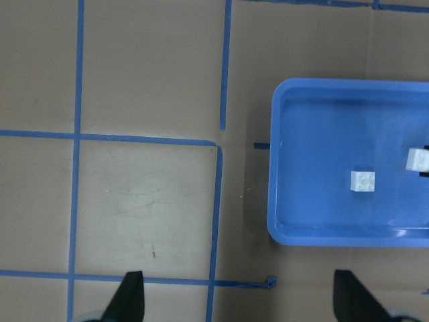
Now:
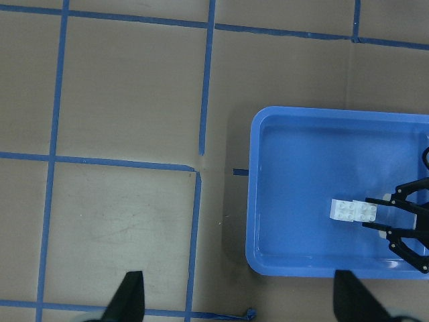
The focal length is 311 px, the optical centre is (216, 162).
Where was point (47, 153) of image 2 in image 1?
[72, 132]
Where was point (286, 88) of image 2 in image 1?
[306, 60]
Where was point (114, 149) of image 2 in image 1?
[137, 126]
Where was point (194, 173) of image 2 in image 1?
[216, 148]
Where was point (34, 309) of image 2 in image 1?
[66, 280]
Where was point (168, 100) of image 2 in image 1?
[188, 75]
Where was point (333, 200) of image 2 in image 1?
[353, 172]
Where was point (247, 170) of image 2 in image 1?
[268, 144]
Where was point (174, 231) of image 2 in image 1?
[197, 205]
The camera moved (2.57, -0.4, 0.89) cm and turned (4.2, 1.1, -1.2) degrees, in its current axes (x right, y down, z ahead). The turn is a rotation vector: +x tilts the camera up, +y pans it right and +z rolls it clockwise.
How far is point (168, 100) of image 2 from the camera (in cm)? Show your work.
Same point in image 1: (188, 75)
Lens distortion: small
With the camera's turn undone = (188, 75) rotated by (-4.2, -1.1, 1.2) degrees = (184, 98)
Disparity in x = 184 - 168 = 16 px
Pixels from centre = 184 - 216 = -32 px
Depth = (focal length * move right - pixels from centre * move ahead) / disparity = (311 * 2.57 - (-32) * 0.89) / 16 = (799.27 - (-28.48)) / 16 = 827.75 / 16 = 51.7 cm
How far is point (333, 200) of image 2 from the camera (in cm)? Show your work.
Same point in image 1: (353, 172)
Lens distortion: small
With the camera's turn undone = (353, 172) rotated by (-4.2, -1.1, 1.2) degrees = (346, 198)
Disparity in x = 346 - 333 = 13 px
Pixels from centre = 346 - 216 = 130 px
Depth = (focal length * move right - pixels from centre * move ahead) / disparity = (311 * 2.57 - 130 * 0.89) / 13 = (799.27 - 115.7) / 13 = 683.57 / 13 = 52.6 cm
